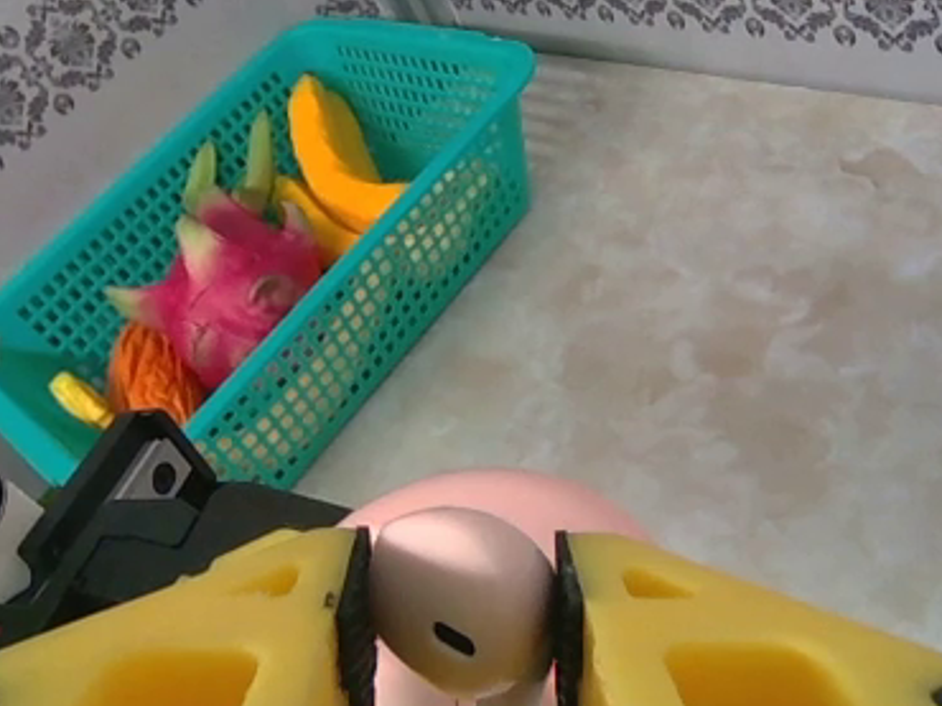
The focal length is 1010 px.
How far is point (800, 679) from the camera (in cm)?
6.9
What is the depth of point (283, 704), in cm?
6.2
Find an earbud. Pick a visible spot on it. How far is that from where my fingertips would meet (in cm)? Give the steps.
Where the fingertips would meet: at (468, 583), depth ≈ 9.3 cm
Earbud: at (464, 582), depth ≈ 8.3 cm
Ahead = object depth - fingertip depth = 8.3 - 9.3 = -1.0 cm
Right of the fingertips ≈ 0.0 cm
Down from the fingertips ≈ -0.4 cm
Distance = sqrt(ahead^2 + right^2 + down^2) = sqrt((-1.0)^2 + 0.0^2 + (-0.4)^2) = 1.1 cm
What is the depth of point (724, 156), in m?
0.62
